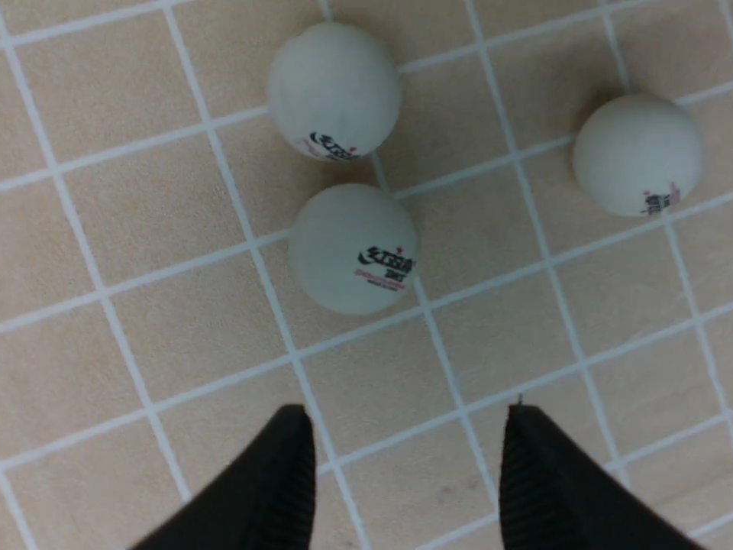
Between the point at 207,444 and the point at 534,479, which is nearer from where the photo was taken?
the point at 534,479

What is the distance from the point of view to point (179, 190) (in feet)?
0.73

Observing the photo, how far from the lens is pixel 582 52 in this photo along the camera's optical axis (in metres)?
0.24

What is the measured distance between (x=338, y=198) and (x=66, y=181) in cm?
8.5

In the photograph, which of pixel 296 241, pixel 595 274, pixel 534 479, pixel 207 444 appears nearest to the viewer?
pixel 534 479

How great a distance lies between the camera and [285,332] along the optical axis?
22.7 centimetres

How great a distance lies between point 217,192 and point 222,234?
0.01m

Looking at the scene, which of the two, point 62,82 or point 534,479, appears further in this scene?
point 62,82

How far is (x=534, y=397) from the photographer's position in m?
0.24

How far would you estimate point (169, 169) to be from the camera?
0.724 ft

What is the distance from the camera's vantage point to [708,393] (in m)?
0.25

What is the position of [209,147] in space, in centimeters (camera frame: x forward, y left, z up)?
(22.3, 5.0, 4.1)

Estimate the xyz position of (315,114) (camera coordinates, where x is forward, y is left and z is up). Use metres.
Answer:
(0.194, 0.014, 0.045)

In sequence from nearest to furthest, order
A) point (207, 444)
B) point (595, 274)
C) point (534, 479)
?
point (534, 479)
point (207, 444)
point (595, 274)

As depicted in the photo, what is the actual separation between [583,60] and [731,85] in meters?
0.06

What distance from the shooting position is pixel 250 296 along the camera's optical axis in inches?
8.87

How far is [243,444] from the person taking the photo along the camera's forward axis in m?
0.23

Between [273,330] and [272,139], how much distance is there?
0.06 metres

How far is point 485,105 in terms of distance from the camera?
9.34 inches

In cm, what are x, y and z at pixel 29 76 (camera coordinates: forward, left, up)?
(21.4, 10.1, 6.0)

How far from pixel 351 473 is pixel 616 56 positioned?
0.17 meters

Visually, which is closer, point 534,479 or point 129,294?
point 534,479

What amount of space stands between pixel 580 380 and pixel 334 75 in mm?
137
